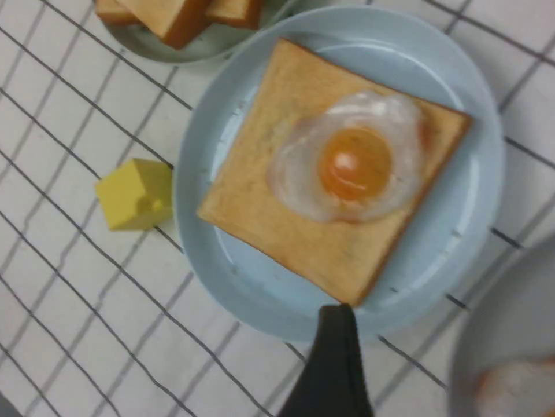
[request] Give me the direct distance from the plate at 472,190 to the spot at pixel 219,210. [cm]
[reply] 14.5 cm.
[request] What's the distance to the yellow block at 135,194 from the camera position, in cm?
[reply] 33.6 cm.
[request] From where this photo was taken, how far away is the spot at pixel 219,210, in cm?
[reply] 32.0 cm.
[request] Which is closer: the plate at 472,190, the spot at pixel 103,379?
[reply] The plate at 472,190.
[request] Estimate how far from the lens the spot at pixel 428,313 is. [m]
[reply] 0.288 m.
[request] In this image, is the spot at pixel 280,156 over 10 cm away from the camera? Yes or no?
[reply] Yes.
